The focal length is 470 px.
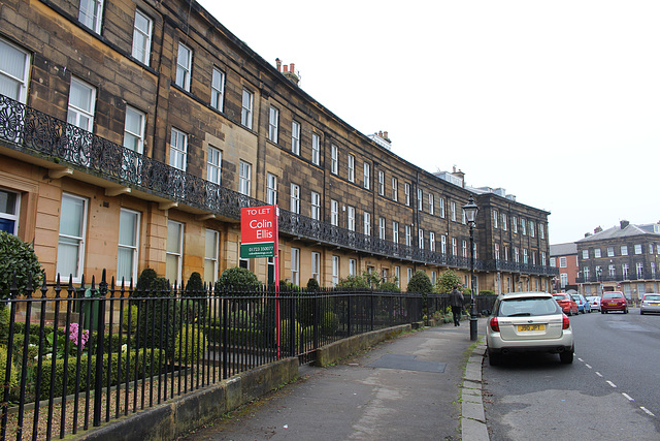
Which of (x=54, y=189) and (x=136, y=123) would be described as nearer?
(x=54, y=189)

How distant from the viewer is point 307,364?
9695mm

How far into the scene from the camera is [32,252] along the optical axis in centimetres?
745

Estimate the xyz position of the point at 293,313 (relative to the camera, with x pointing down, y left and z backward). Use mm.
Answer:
(1697, 669, -8625)

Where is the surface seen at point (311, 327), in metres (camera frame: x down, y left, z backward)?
(2.18, 0.37, -9.59)

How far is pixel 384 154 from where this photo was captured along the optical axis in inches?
1400

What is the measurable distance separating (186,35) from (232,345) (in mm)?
15038

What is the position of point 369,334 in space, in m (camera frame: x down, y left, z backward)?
(3.07, -1.08, -12.78)

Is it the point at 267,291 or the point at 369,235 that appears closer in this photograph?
the point at 267,291

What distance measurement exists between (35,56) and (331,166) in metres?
18.3

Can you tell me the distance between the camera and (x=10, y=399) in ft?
18.5

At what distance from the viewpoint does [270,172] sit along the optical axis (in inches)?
903

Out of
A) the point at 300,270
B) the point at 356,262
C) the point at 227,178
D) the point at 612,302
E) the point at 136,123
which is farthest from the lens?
the point at 612,302

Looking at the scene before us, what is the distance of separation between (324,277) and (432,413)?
796 inches

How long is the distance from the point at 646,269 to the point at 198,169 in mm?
81486

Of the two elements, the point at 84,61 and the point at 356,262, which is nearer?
the point at 84,61

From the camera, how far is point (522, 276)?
186ft

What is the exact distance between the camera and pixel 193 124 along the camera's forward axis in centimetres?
1811

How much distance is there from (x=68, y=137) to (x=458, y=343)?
1252 centimetres

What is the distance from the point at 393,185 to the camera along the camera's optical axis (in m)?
37.1

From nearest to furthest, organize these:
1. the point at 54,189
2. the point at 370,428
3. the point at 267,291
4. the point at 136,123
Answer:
1. the point at 370,428
2. the point at 267,291
3. the point at 54,189
4. the point at 136,123

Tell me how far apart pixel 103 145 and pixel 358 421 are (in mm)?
11256

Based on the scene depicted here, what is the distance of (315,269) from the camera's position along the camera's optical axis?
86.9 feet
